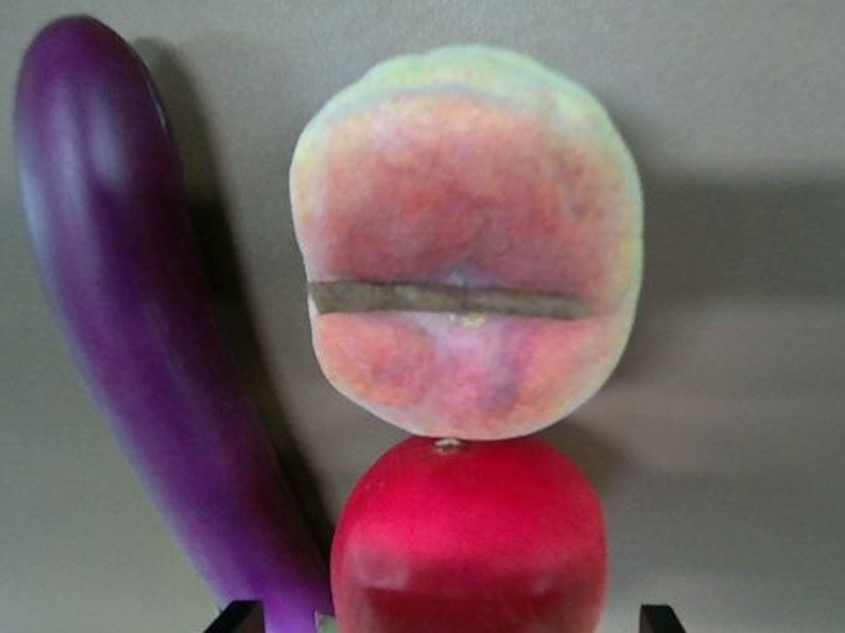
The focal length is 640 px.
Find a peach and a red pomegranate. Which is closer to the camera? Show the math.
Peach: at (465, 238), depth ≈ 11.3 cm
Red pomegranate: at (466, 601), depth ≈ 14.6 cm
Depths: 11.3 < 14.6
Answer: peach
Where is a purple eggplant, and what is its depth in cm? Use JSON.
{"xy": [143, 355], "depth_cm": 17.2}
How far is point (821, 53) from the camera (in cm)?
14.3
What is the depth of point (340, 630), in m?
0.17
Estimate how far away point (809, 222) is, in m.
0.16
